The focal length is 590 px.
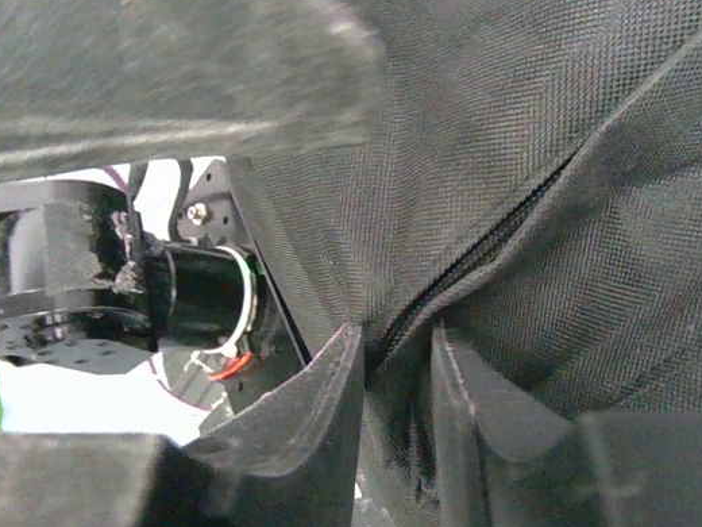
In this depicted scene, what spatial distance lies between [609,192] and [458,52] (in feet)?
0.173

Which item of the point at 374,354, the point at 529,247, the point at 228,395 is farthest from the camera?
the point at 228,395

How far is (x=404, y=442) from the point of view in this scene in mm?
163

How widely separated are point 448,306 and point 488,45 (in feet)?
0.215

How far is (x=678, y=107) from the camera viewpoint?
11.6cm

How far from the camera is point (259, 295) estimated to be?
13.99 inches

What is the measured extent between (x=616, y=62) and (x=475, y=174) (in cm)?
4.0

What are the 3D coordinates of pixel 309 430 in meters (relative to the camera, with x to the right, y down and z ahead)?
(-0.005, 0.023, 0.080)

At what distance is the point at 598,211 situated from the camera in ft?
0.435

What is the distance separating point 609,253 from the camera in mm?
133

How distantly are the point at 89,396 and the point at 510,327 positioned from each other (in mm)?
442

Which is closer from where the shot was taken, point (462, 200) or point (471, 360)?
point (471, 360)

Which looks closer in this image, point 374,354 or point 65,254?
point 374,354

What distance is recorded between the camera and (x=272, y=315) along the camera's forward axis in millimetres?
354

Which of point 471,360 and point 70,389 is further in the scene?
point 70,389

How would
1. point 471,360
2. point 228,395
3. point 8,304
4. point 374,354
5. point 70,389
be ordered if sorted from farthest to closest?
point 70,389 → point 228,395 → point 8,304 → point 374,354 → point 471,360

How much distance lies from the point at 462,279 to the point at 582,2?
6.8 cm

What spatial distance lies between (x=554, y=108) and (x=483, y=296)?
4.9 centimetres

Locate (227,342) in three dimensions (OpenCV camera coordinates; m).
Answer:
(-0.071, 0.046, 0.351)

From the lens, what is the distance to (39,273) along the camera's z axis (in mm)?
258

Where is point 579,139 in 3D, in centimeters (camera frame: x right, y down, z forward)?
(4.9, -2.7, 12.2)

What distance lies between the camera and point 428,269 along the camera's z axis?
0.483 ft

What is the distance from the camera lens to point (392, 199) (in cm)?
15.9
